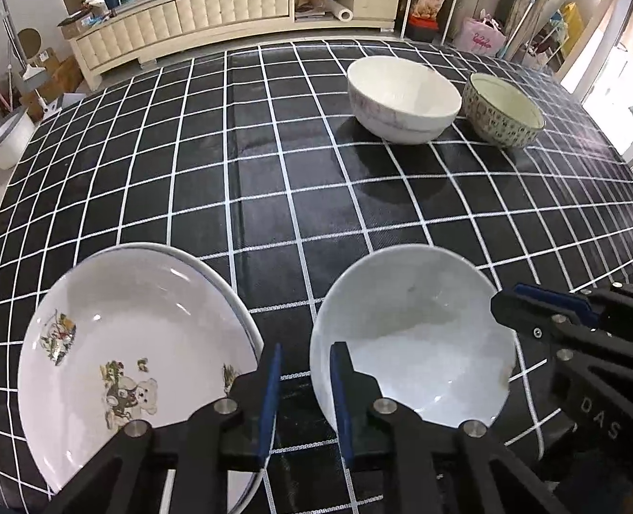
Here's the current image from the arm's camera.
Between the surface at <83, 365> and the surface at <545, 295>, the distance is 28 cm.
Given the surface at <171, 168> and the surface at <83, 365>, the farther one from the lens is the surface at <171, 168>.
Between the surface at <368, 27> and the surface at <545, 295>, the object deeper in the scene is the surface at <368, 27>.
